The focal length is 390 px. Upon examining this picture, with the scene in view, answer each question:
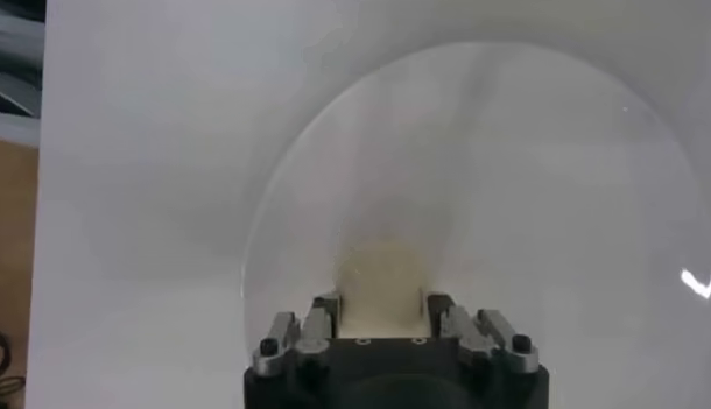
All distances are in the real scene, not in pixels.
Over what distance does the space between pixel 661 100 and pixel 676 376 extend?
0.199m

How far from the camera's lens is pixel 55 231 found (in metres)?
0.232

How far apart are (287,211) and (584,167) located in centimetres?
19.7

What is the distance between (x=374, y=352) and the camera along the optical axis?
0.497 feet

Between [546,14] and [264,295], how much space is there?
0.258 meters

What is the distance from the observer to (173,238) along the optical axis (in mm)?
238

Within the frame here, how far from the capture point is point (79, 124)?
232 mm

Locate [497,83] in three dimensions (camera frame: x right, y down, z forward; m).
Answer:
(0.085, -0.072, 0.229)

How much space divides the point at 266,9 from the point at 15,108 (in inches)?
27.36

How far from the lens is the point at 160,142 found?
0.773ft

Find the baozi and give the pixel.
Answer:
(382,279)

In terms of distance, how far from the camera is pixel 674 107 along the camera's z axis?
264 millimetres

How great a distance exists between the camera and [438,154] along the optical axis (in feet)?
0.796

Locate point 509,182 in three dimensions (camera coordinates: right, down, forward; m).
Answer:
(0.102, -0.014, 0.250)

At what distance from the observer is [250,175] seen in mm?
241
